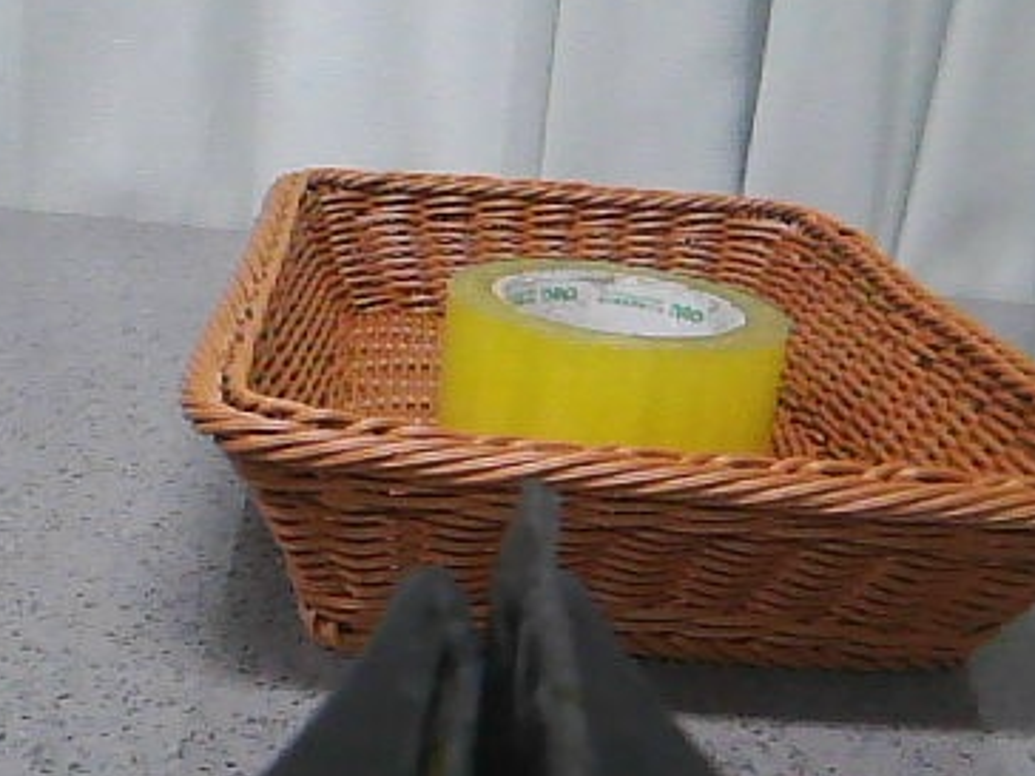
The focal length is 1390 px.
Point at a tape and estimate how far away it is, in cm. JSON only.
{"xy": [598, 353], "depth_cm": 40.2}
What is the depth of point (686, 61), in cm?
77.1
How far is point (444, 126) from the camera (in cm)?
77.7
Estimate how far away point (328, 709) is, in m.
0.094
